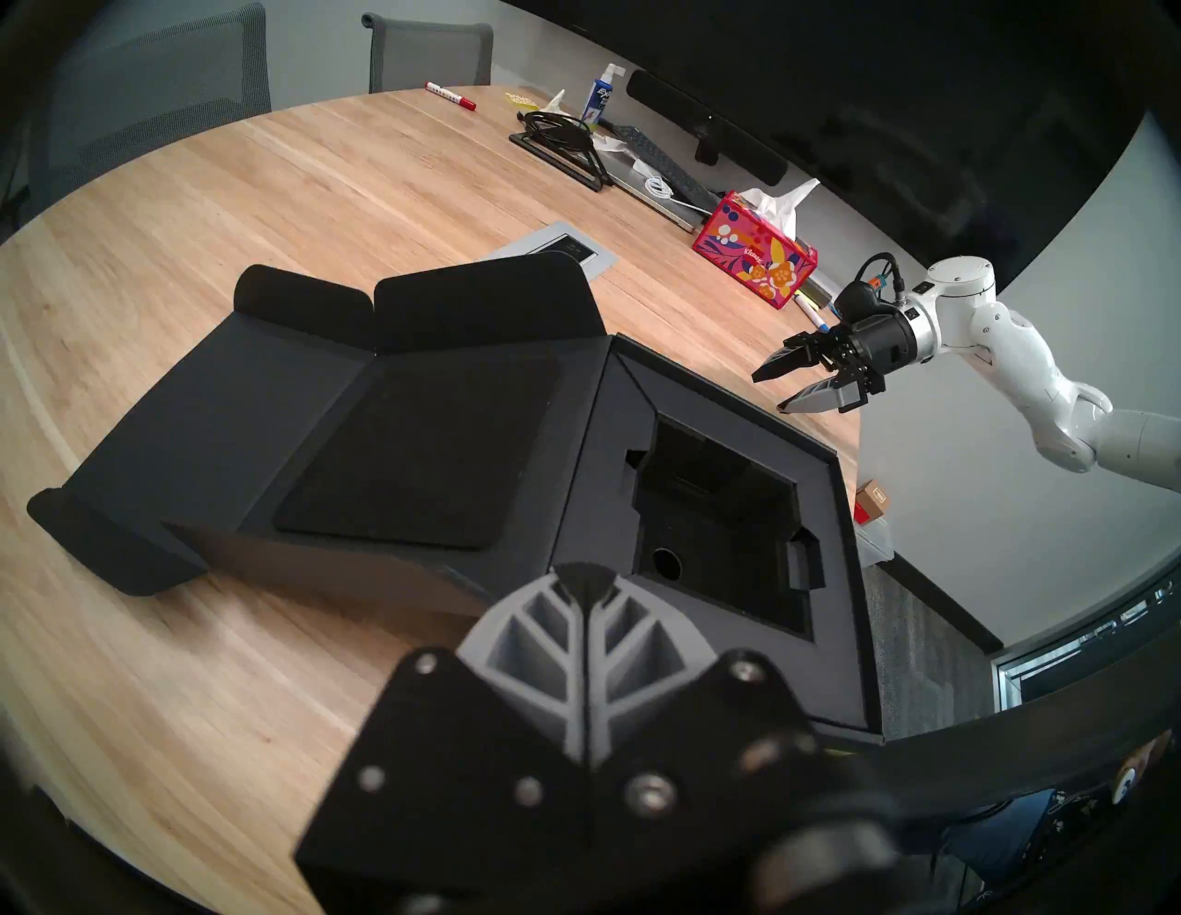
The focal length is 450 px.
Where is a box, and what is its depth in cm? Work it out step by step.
Pixel: (768, 262)
Opposite edges: (710, 217), (802, 284)
Apparent size = √((802 − 710)² + (284 − 217)²) = 114 px
Actual size ≈ 22.6 cm
Distance = focal length × actual size / apparent size = 450 × 22.6 / 114 = 89.2 cm
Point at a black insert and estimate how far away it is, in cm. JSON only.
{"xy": [723, 538], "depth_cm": 36.8}
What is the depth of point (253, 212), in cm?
45.4
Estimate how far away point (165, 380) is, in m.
0.308
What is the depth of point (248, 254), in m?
0.417
